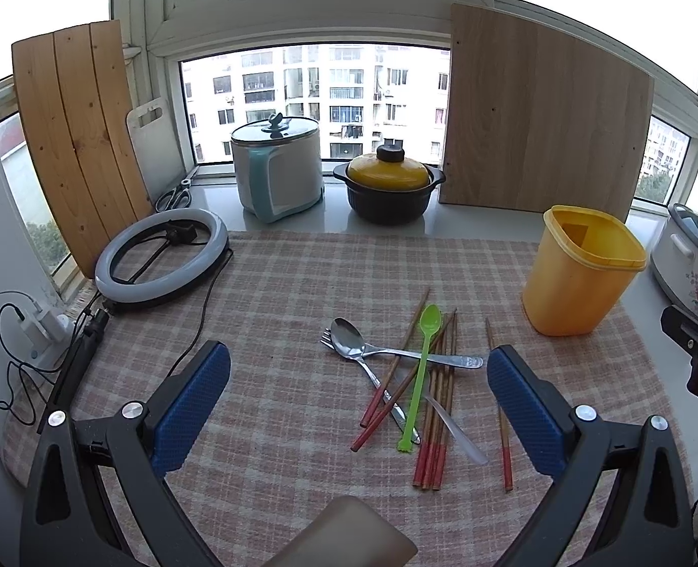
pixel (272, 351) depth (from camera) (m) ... 0.348
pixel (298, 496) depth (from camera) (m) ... 0.229
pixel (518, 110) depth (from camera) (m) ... 0.468
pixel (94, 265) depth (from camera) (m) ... 0.420
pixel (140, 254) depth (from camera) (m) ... 0.471
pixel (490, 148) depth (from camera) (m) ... 0.523
